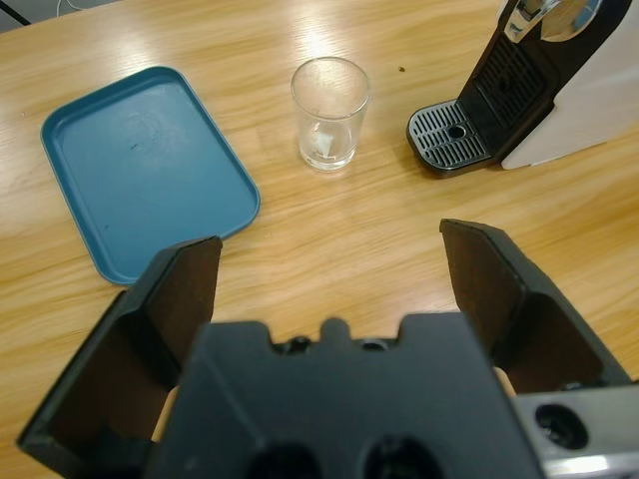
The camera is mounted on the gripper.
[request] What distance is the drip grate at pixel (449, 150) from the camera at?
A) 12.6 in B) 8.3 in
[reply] A
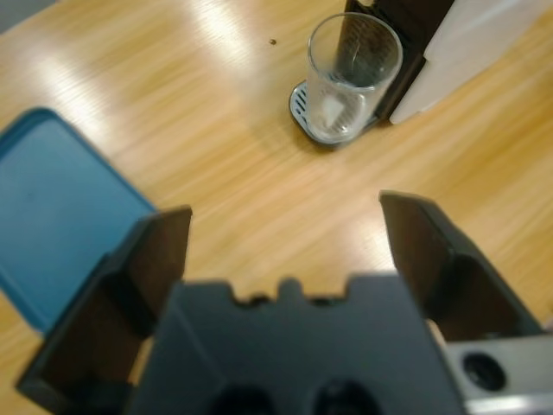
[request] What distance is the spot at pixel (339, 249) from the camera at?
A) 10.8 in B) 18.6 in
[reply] A
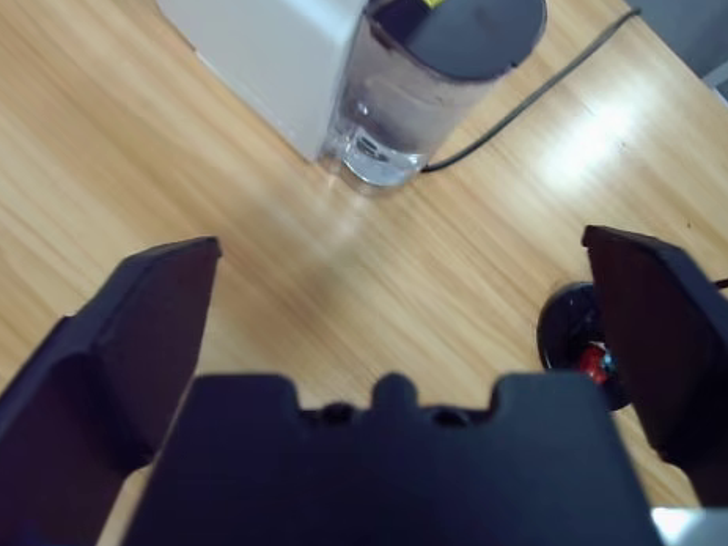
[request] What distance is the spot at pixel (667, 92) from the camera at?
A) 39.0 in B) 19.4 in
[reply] B
